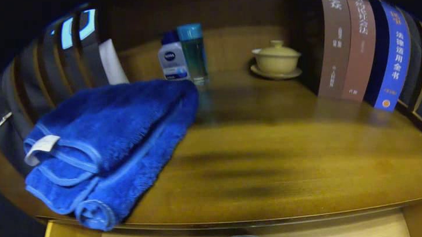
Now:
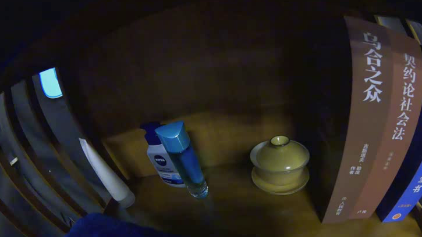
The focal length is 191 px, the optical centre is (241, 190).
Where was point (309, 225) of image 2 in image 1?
[307, 96]
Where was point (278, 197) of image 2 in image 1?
[277, 81]
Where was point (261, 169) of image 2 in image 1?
[261, 57]
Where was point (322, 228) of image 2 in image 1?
[318, 99]
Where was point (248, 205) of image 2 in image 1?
[248, 87]
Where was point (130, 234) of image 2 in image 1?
[135, 85]
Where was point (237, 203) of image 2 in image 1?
[237, 86]
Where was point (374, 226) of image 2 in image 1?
[367, 109]
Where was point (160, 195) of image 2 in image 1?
hidden
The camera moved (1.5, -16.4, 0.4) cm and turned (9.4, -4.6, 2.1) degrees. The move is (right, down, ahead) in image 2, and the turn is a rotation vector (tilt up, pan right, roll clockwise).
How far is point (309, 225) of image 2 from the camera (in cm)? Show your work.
In image 1: (307, 96)
Lens distortion: too large to triangulate
Depth by eye ≈ 23.2 cm
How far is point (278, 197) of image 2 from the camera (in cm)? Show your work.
In image 1: (277, 81)
Lens distortion: too large to triangulate
Depth by eye ≈ 27.4 cm
